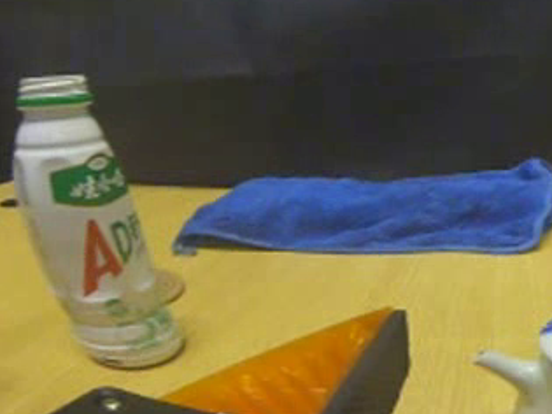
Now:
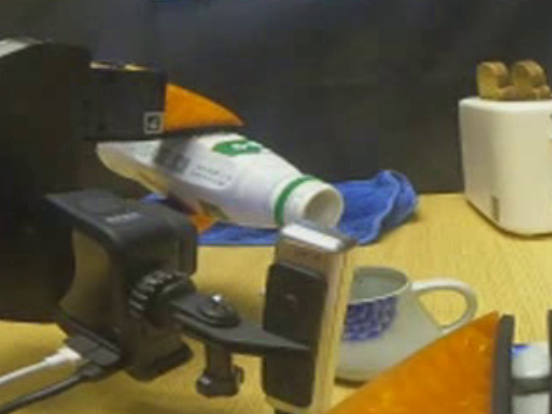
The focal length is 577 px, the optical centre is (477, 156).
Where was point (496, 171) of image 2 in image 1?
out of view
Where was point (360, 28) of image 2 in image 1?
out of view
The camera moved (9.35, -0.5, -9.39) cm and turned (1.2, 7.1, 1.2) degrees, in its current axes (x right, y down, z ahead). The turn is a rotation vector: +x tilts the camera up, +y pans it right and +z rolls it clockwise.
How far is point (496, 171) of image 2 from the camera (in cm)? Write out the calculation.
In image 1: out of view, so can't triangulate
Depth: about 54.8 cm
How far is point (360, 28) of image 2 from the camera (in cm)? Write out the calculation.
In image 1: out of view, so can't triangulate
Depth: about 70.3 cm
